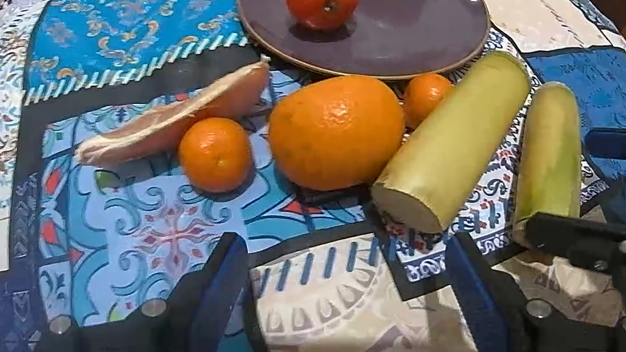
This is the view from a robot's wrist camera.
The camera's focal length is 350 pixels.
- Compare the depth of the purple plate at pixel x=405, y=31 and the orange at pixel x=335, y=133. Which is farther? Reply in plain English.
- Seen from the camera, of the purple plate at pixel x=405, y=31 and the orange at pixel x=335, y=133 the further one is the purple plate.
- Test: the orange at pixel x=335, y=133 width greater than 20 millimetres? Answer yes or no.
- Yes.
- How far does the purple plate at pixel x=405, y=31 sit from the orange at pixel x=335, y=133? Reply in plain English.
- The distance of the orange at pixel x=335, y=133 from the purple plate at pixel x=405, y=31 is about 146 millimetres.
